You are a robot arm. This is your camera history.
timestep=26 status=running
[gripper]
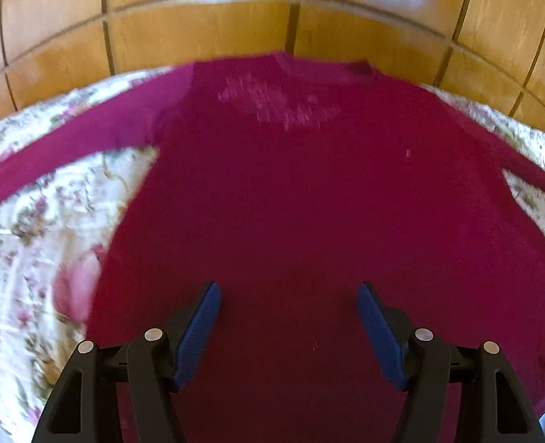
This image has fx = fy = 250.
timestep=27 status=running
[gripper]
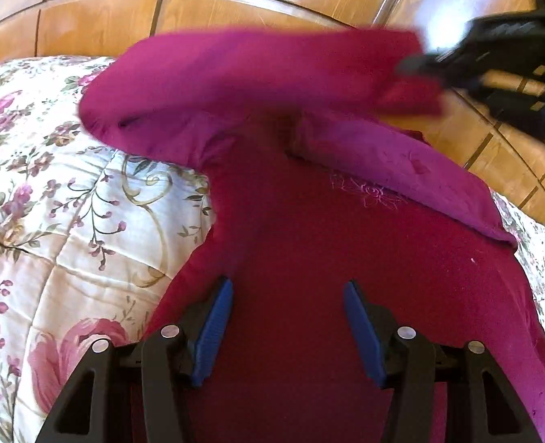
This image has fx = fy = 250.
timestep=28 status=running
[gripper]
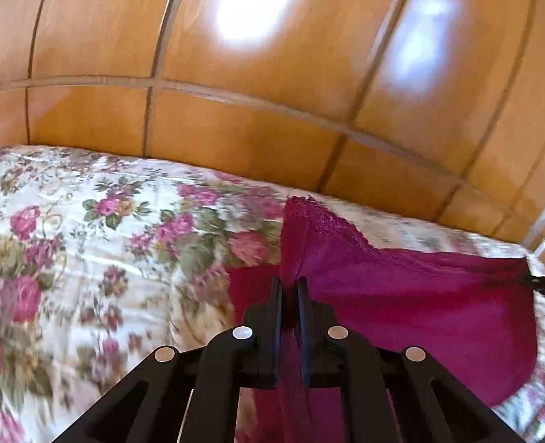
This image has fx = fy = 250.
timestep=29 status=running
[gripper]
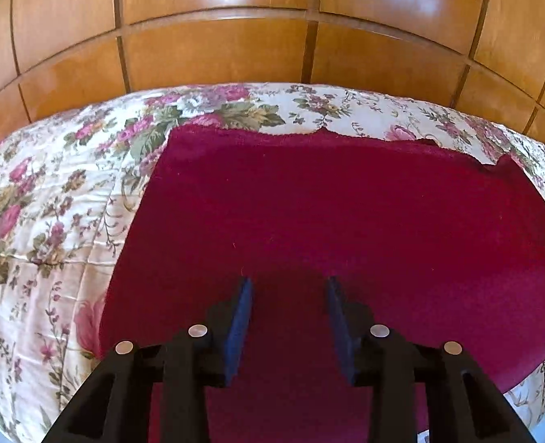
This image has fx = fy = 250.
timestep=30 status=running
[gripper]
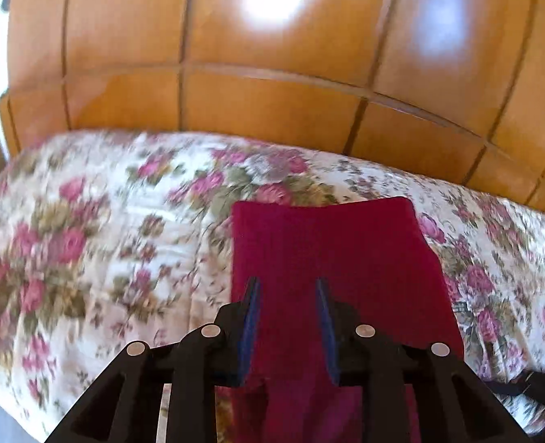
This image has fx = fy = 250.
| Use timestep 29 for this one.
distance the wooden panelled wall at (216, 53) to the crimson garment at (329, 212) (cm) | 43.3 |
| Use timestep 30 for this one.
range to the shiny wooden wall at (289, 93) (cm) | 47.3 |
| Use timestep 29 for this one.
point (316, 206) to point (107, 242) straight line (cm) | 16.9 |
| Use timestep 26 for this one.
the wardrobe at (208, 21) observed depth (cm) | 35.9 |
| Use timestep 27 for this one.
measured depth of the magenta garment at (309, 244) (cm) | 14.4 |
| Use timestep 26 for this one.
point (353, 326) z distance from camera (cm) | 11.5 |
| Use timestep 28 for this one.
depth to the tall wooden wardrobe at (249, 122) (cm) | 45.2 |
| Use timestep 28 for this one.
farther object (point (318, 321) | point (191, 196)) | point (191, 196) |
